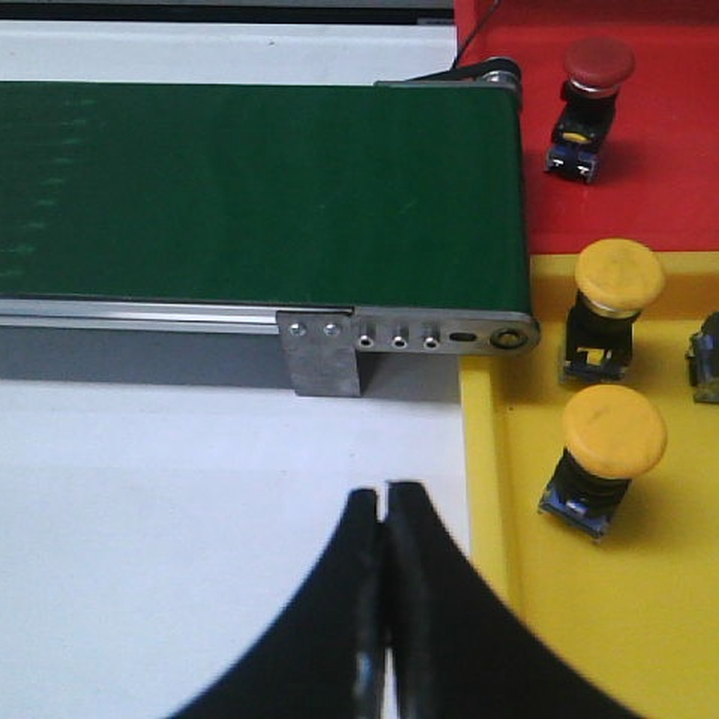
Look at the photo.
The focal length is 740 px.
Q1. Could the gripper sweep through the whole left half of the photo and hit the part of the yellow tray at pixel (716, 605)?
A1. No.

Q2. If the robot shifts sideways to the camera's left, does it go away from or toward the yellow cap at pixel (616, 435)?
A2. Away from.

